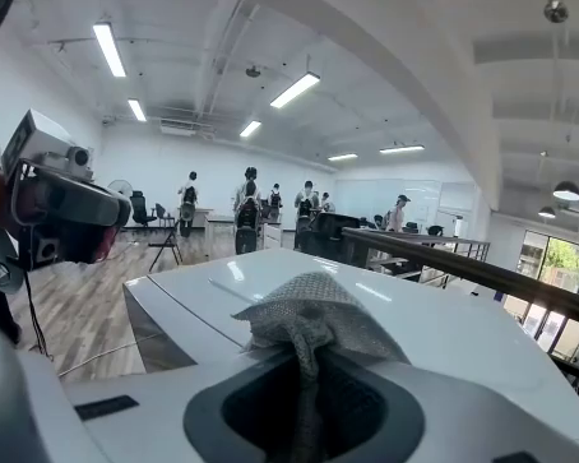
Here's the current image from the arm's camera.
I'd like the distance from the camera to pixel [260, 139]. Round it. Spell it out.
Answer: nineteen feet
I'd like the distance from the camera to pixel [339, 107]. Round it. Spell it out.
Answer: fourteen feet
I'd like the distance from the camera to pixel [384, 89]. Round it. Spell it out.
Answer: eleven feet
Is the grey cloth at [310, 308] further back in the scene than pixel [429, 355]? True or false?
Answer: false
